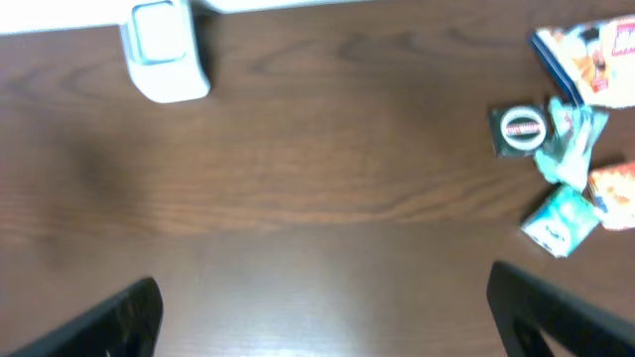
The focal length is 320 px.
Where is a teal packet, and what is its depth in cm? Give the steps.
Location: (563, 221)
Opposite edges: (540, 244), (585, 199)
Span in pixels = √((585 - 540)² + (244 - 199)²) = 64 px
Real span ≈ 7.5 cm
Distance = focal length × real span / span in pixels = 320 × 7.5 / 64 = 37.5 cm
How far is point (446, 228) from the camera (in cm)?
43.0
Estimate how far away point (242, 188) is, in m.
0.460
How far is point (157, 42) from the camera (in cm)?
43.2
